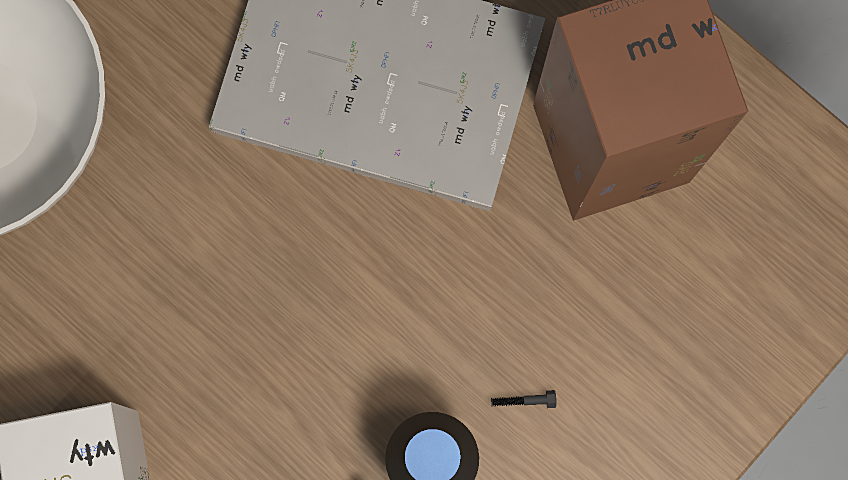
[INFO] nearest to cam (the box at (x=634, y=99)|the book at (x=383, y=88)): box
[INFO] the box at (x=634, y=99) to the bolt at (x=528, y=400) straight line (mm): 245
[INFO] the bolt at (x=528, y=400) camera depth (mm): 1062
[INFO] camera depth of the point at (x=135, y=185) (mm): 1089
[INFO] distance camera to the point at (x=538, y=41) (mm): 1086
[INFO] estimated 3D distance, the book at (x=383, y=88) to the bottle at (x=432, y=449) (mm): 250
